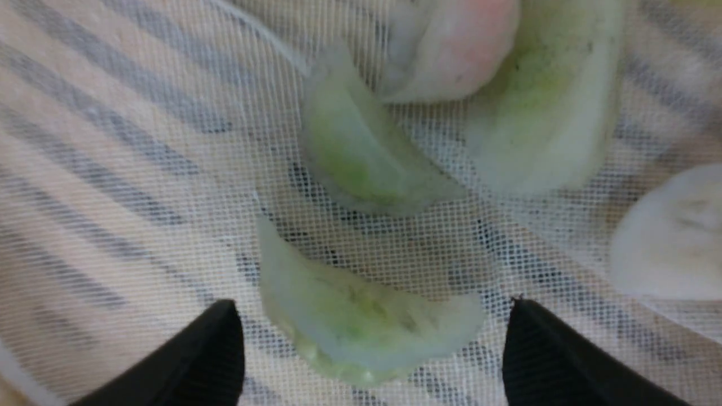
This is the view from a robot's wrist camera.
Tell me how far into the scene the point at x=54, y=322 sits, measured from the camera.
Around 132 millimetres.

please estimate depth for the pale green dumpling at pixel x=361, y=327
The camera is 122 millimetres from the pale green dumpling at pixel x=361, y=327.

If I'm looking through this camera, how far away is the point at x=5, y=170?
Maybe 125 millimetres.

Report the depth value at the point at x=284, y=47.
Somewhere near 122 millimetres.

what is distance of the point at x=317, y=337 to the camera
Depth: 121 millimetres.

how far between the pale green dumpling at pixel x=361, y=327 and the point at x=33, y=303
Close to 84 millimetres.

